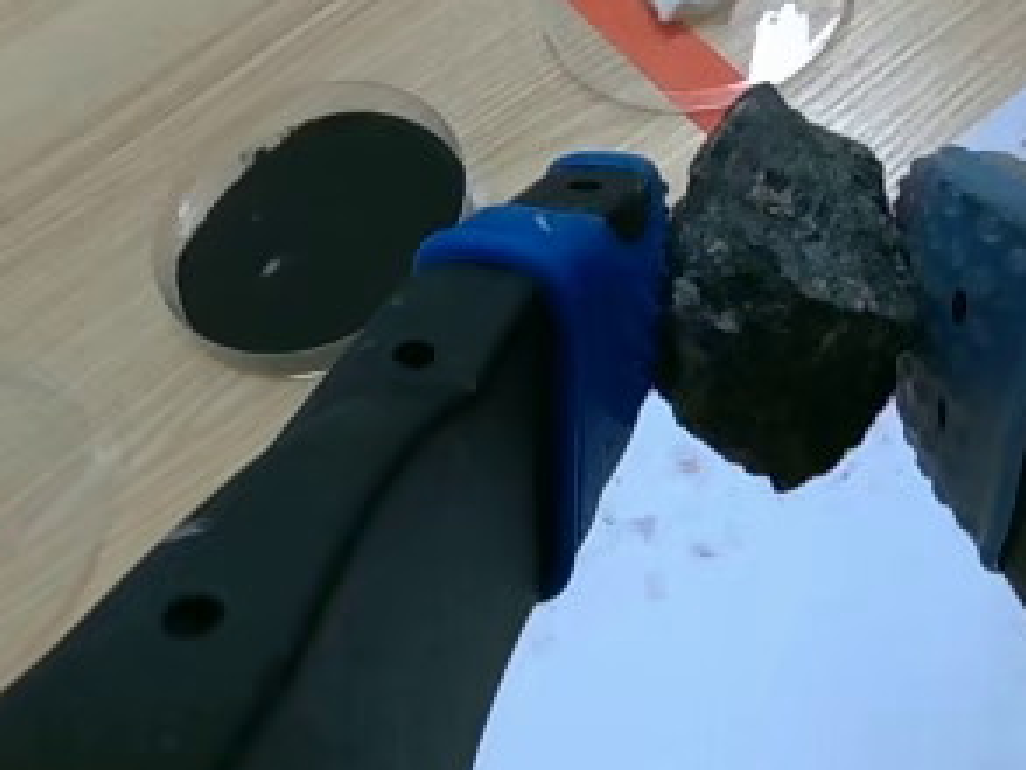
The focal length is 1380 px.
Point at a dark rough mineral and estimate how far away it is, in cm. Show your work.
Position in the image: (789, 264)
Edge pixels: (675, 225), (894, 363)
Size in the image = √((894 − 675)² + (363 − 225)²) = 259 px
Real size ≈ 2.4 cm
Distance = focal length × real size ÷ size in the image = 1380 × 2.4 ÷ 259 = 12.8 cm
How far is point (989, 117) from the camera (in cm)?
36.5
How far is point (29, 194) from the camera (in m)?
0.411
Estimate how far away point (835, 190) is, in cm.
12.2
